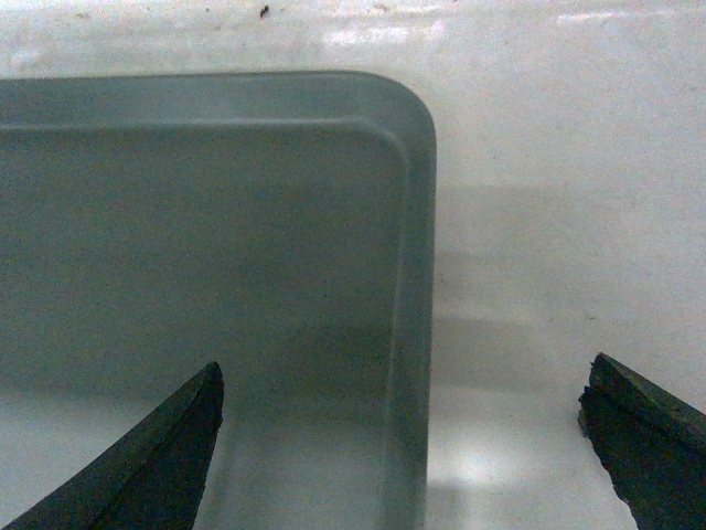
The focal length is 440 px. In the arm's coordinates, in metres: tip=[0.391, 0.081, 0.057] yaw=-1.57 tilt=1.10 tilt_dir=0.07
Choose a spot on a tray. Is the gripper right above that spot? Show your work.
Tray: at (221, 243)
Spot straight below the gripper: (402, 386)
Gap right in the image ≈ -0.056 m
Gap up in the image ≈ 0.048 m
Image right, in the arm's axes = (cos(yaw), sin(yaw)) = (cos(-1.57), sin(-1.57)) = (0.001, -1.000)
Image up, in the arm's axes = (-sin(yaw), cos(yaw)) = (1.000, 0.001)
Move = gap right · image right + gap up · image up = -0.056 · (0.001, -1.000) + 0.048 · (1.000, 0.001) = (0.048, 0.056) m
New position = tip + move = (0.391, 0.081) + (0.048, 0.056) = (0.439, 0.137) m
Length of the move = √(0.048² + 0.056²) = 0.074 m
Lined up (within 0.02 m)? 0.074 ≥ 0.02, so no
